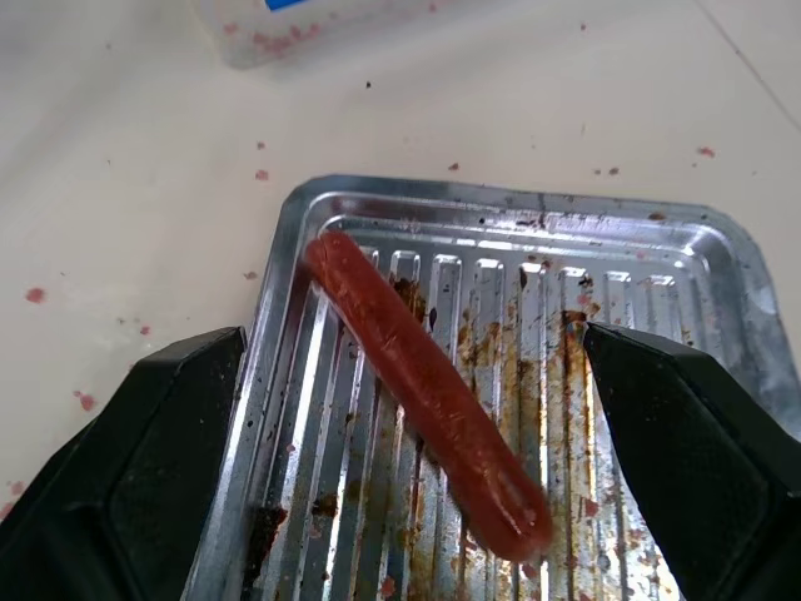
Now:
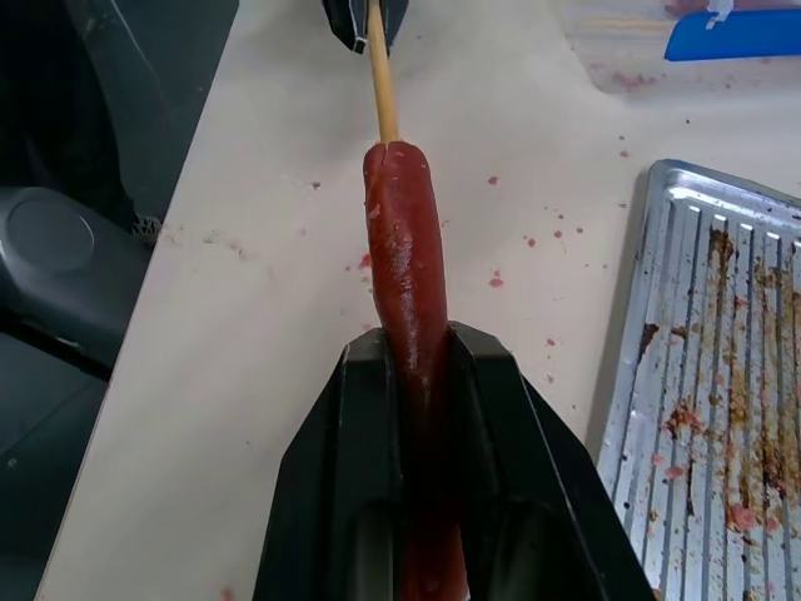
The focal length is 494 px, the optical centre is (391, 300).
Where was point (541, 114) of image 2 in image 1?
[133, 141]
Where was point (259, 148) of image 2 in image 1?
out of view
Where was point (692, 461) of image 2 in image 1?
out of view
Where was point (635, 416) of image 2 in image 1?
out of view
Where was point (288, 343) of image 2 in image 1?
out of view
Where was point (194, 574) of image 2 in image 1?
out of view
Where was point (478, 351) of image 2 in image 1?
on the gripper
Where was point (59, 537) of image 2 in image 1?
out of view
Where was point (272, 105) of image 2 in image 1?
out of view
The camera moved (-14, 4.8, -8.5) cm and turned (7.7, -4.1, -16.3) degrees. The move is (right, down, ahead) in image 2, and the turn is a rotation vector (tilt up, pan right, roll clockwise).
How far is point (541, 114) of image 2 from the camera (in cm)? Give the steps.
Same point in image 1: (133, 141)
Lens distortion: small
With the camera's turn undone = (133, 141) rotated by (-7.7, 4.1, 16.3) degrees = (227, 159)
Parallax in x = 227 - 541 = -314 px
Pixels from centre = 227 - 391 = -164 px
Depth = (focal length * move right - pixels from centre * move ahead) / parallax = (494 * (-14) - (-164) * (-8.5)) / (-314) = (-6916 - 1394) / (-314) = -8310 / (-314) = 26.5 cm
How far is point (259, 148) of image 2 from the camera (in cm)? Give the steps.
Same point in image 1: out of view, so can't triangulate
Depth: about 23.4 cm
